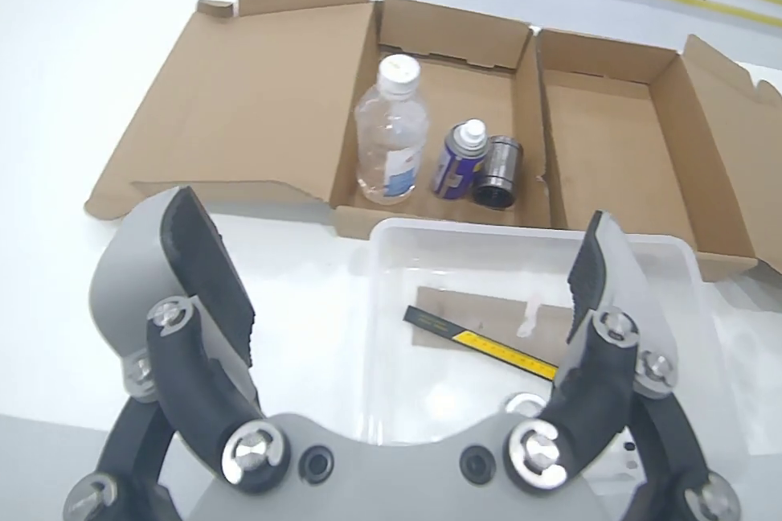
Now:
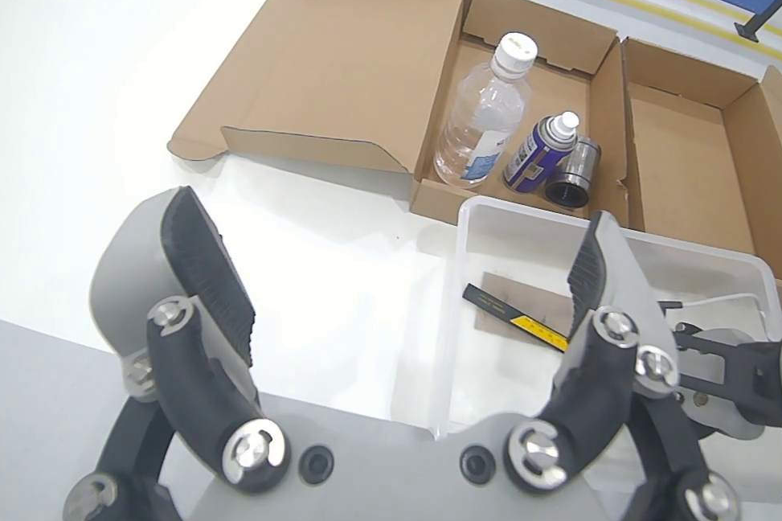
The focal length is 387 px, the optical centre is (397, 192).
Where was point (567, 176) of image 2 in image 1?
[489, 179]
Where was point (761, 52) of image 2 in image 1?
[708, 9]
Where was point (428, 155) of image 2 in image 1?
[351, 177]
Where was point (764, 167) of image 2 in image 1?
[692, 138]
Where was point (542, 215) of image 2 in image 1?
[452, 227]
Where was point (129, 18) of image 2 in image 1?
[41, 78]
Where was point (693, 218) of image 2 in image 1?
[625, 199]
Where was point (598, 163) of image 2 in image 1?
[520, 161]
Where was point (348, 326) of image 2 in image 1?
[284, 363]
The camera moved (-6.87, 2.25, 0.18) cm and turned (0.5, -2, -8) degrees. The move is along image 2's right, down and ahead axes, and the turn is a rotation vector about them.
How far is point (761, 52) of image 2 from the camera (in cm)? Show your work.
Same point in image 1: (708, 9)
Lens distortion: too large to triangulate
Depth ≈ 214.7 cm
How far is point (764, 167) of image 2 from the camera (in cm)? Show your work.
Same point in image 1: (692, 138)
Lens distortion: too large to triangulate
Depth ≈ 47.5 cm
